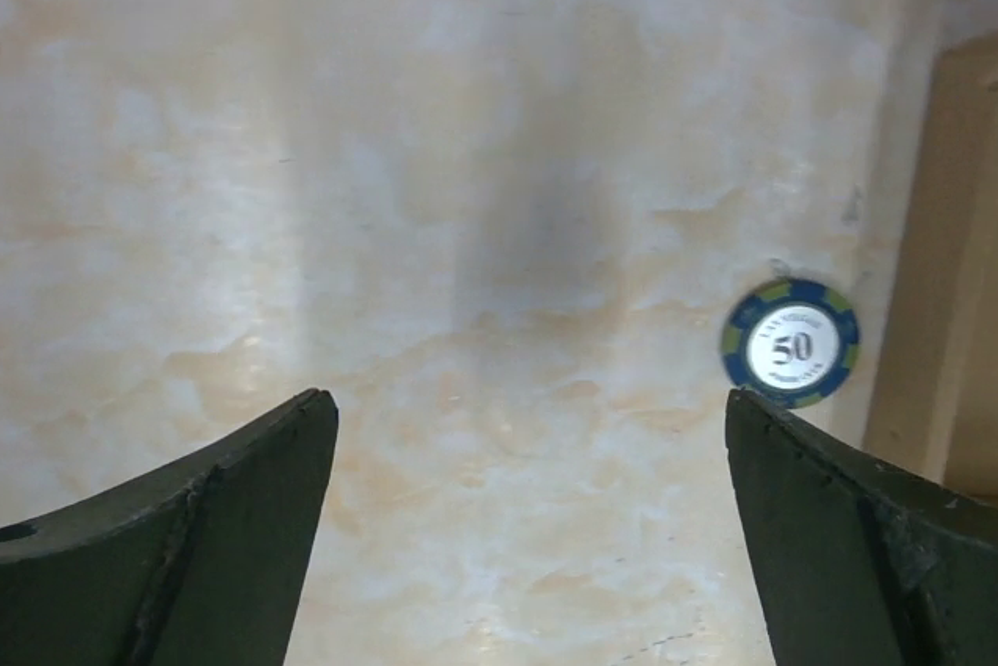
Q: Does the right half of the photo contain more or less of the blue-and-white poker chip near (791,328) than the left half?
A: more
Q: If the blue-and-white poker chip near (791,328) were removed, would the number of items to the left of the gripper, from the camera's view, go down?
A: no
